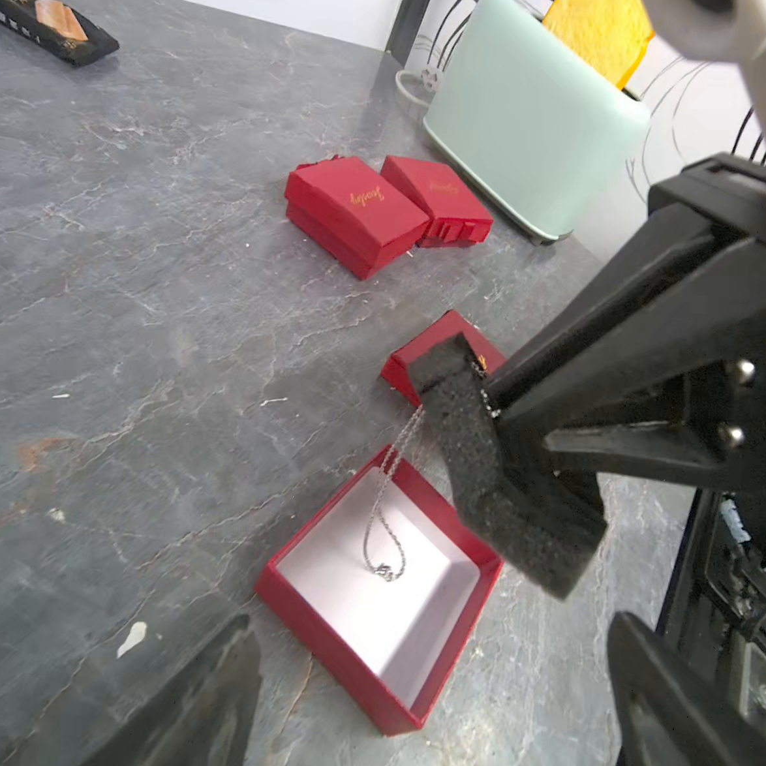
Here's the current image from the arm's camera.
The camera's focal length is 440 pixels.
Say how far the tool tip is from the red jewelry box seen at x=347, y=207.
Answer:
28.6 cm.
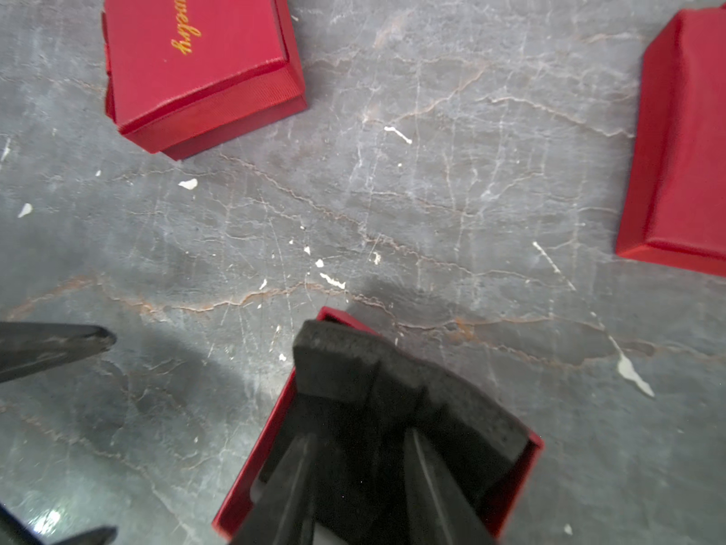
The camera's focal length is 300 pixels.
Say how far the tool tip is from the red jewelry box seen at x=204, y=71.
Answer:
15.2 cm.
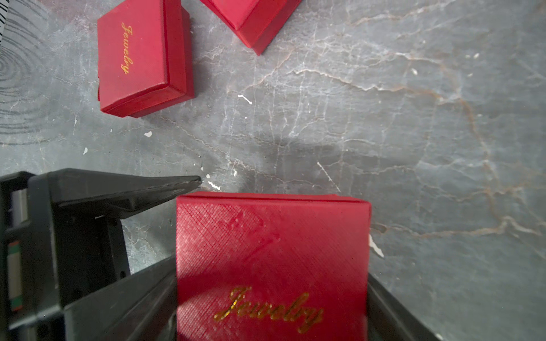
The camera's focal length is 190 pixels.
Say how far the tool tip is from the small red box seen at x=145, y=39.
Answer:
18.9 cm.
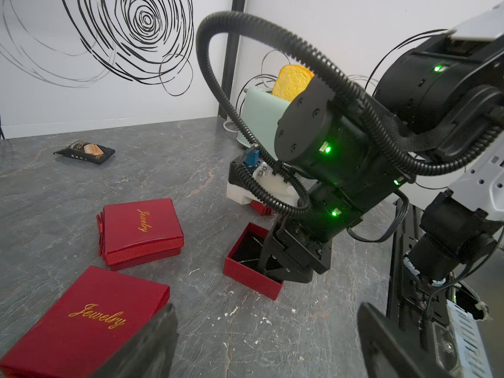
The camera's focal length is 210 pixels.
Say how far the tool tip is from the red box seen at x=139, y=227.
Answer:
24.2 cm.
